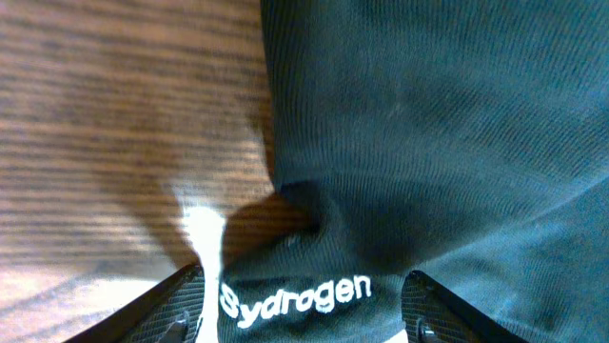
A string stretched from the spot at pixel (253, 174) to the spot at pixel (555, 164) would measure 8.5cm.
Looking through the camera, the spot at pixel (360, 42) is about 7.1cm away.
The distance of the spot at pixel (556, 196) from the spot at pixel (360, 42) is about 7.7cm.
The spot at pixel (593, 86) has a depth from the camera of 7.8cm.
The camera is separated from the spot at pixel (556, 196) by 9.3cm.
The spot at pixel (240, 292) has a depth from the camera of 8.7cm.
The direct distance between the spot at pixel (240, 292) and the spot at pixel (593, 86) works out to 10.8cm.
